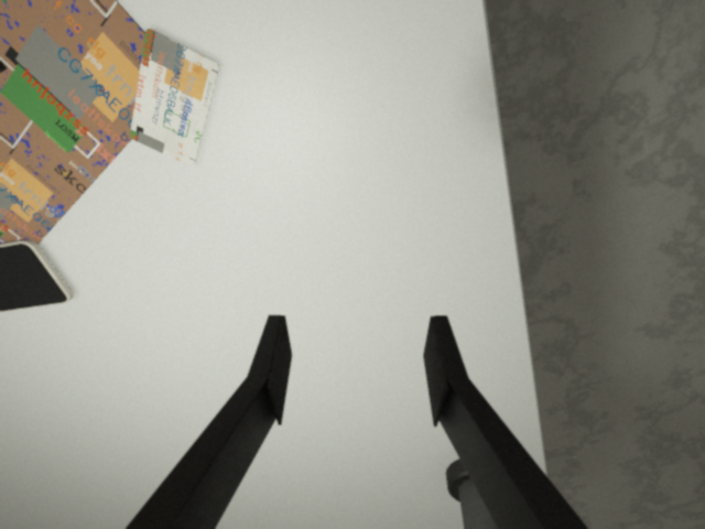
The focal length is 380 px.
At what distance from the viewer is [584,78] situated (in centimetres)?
91.6

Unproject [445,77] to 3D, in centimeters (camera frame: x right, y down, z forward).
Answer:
(6.6, -13.3, 27.4)

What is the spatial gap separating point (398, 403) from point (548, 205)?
2.842 ft

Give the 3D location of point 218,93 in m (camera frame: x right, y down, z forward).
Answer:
(-0.102, -0.130, 0.293)

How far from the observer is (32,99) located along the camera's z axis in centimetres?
30.5

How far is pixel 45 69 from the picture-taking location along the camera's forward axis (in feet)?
0.959

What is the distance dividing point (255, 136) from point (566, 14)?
90.0 cm

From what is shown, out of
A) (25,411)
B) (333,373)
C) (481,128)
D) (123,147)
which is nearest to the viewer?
(481,128)

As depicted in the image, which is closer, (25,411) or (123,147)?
(123,147)

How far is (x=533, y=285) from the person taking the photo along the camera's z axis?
1.230 metres

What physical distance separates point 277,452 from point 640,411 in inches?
62.05

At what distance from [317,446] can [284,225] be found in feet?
1.090

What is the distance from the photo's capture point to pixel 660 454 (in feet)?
5.280

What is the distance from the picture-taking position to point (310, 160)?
0.314 metres

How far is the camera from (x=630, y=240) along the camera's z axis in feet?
3.678

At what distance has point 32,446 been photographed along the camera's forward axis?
1.916 ft

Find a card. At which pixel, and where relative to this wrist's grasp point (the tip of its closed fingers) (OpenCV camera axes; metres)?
(172,97), offset (-0.140, -0.152, 0.165)
